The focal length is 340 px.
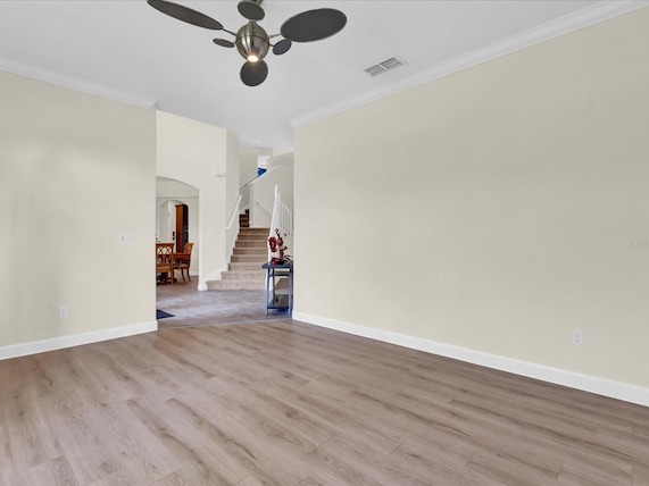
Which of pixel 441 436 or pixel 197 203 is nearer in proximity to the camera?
pixel 441 436

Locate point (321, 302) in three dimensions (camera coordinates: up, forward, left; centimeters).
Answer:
(-84, 476, 6)

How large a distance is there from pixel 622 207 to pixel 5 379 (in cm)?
520

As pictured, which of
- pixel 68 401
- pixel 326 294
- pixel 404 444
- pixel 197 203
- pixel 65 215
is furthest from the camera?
pixel 197 203

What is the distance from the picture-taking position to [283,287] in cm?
704

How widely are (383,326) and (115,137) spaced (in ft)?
13.0

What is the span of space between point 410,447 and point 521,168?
2.50m

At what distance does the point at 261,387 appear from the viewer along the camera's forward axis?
2.74 metres

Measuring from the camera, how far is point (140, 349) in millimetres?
3620

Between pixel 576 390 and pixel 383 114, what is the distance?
329 cm

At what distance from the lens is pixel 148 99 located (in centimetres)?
419

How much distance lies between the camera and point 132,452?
6.11 feet

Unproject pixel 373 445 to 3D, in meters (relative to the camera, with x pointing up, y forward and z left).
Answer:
(-1.20, 2.01, -0.28)

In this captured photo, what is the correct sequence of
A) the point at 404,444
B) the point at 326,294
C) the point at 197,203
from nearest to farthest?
1. the point at 404,444
2. the point at 326,294
3. the point at 197,203

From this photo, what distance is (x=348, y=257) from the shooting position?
4422mm

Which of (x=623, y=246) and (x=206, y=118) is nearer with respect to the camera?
(x=623, y=246)

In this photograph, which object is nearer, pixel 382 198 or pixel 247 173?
pixel 382 198

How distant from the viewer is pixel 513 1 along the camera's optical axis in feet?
8.58

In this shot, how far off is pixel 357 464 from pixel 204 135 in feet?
24.9

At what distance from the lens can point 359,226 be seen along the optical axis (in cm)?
430

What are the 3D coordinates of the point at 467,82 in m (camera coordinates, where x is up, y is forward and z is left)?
(1.60, 3.43, -1.41)

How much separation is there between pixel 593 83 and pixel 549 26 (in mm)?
606

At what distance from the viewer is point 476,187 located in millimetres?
3362
